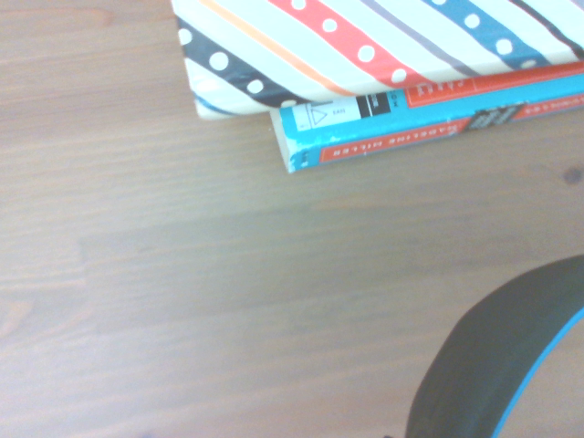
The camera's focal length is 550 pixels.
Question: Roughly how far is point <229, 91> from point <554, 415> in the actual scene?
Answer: 8.5 inches

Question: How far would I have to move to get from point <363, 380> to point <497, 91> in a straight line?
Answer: 5.6 inches

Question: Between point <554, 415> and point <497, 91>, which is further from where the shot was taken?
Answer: Point <554, 415>

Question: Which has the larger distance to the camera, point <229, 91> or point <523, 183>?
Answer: Point <523, 183>

